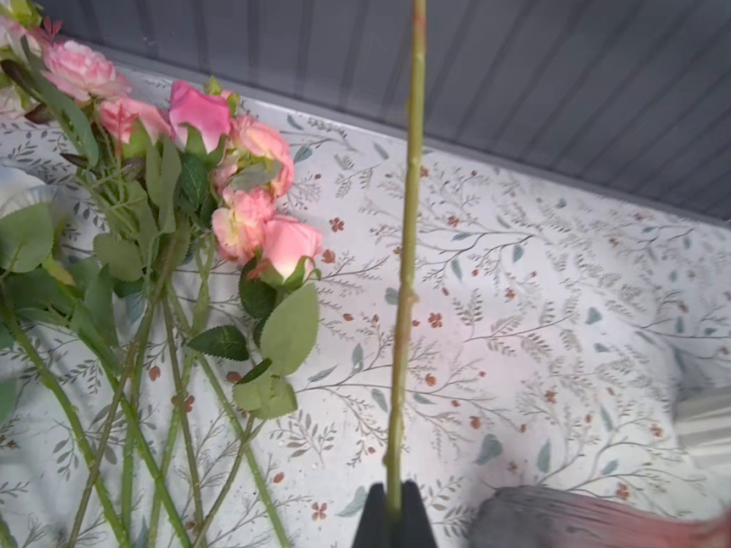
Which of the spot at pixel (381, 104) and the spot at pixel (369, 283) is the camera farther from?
The spot at pixel (381, 104)
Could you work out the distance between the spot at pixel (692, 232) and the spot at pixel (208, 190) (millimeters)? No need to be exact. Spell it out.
Seven hundred twenty-one millimetres
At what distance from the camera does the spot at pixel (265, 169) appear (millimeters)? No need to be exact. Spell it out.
Three hundred forty-four millimetres
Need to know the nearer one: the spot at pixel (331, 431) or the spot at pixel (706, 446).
The spot at pixel (331, 431)
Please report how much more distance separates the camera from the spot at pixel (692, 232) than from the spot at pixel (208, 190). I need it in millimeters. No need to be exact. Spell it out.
Two hundred forty-five millimetres
